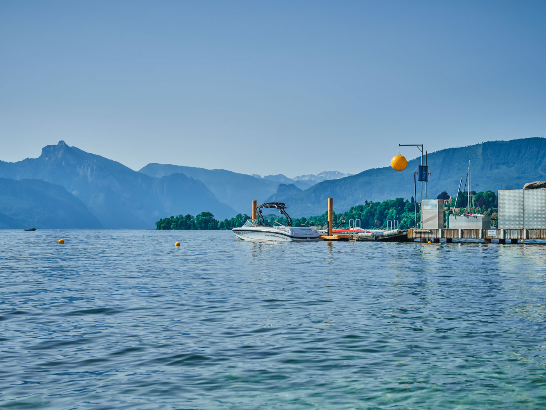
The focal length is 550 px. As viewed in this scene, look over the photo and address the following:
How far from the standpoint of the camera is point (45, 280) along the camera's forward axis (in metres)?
32.0

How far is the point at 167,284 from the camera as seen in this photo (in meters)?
29.1

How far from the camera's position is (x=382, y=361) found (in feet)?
41.2

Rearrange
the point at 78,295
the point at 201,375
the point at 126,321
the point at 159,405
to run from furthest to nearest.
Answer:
the point at 78,295
the point at 126,321
the point at 201,375
the point at 159,405

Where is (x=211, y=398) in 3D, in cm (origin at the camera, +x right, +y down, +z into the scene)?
(-111, 350, 1000)

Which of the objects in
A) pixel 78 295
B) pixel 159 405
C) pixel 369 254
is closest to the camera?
pixel 159 405

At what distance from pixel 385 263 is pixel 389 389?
35.6 m

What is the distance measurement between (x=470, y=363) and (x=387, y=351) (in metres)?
1.97

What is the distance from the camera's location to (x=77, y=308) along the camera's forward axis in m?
20.7

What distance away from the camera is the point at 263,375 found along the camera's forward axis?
11.4 m

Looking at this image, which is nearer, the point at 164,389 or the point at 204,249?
the point at 164,389

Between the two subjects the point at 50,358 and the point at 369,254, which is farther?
the point at 369,254

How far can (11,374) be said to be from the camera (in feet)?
37.6

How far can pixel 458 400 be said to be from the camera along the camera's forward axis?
10.0 meters

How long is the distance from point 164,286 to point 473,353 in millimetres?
18186

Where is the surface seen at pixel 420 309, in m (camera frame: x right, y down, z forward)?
(5.30, 3.76, 19.94)

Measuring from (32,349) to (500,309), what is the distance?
15.4 m

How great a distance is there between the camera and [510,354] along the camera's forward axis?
43.2 feet

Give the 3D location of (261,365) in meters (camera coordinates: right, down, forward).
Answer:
(-0.25, 3.53, 12.14)

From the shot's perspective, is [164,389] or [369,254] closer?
[164,389]

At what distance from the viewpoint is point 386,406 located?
381 inches

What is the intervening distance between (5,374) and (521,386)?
10476 millimetres

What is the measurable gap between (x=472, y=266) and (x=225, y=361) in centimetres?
3263
